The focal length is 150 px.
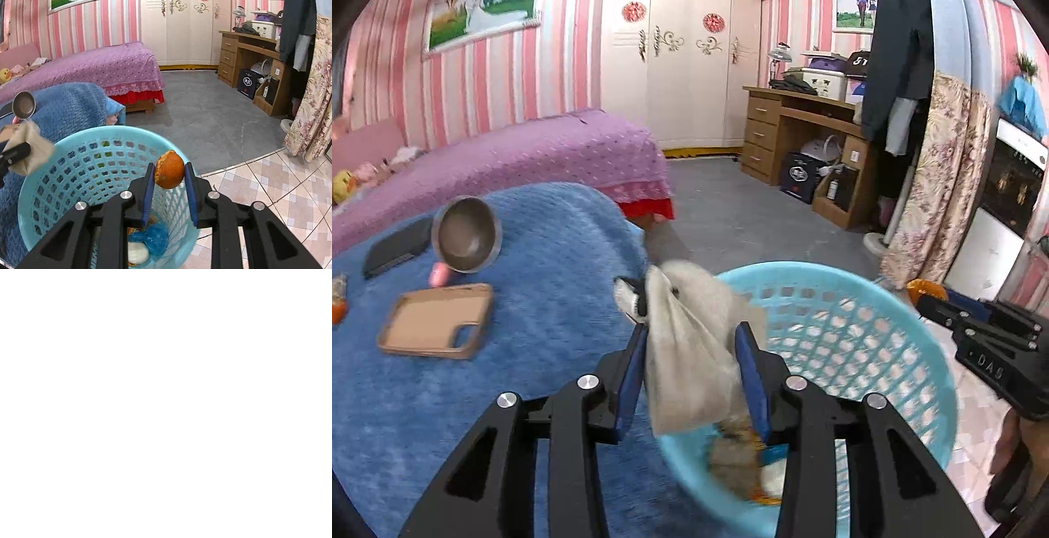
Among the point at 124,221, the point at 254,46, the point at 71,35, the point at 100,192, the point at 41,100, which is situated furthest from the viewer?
the point at 71,35

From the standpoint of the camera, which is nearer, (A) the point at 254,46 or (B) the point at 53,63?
(A) the point at 254,46

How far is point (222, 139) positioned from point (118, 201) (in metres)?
1.005

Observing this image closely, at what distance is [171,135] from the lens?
103.0 cm

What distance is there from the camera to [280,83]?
1010 mm

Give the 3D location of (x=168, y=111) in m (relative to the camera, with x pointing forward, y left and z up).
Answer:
(1.291, -0.017, 0.195)

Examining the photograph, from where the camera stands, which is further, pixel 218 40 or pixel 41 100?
pixel 218 40

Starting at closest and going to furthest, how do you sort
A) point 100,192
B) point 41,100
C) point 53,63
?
point 100,192 → point 41,100 → point 53,63

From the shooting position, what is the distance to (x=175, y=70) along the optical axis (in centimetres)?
237.9

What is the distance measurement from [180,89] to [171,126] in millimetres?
739

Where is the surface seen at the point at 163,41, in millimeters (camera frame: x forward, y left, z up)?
(2041, 45, 1448)

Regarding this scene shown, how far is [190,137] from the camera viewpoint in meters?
1.011

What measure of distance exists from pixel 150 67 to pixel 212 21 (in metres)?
1.951

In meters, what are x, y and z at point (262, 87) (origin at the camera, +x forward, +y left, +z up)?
(1.315, -1.026, 0.495)

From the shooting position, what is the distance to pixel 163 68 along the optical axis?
232.3cm

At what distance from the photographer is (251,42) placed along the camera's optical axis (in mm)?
1276

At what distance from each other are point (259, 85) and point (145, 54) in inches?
49.89

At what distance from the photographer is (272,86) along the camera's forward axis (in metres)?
1.127

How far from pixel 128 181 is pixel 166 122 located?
0.878 m

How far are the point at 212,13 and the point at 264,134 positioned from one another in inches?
86.21

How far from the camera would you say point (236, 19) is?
1635 millimetres

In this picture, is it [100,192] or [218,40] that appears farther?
[218,40]

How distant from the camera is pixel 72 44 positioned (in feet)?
6.996
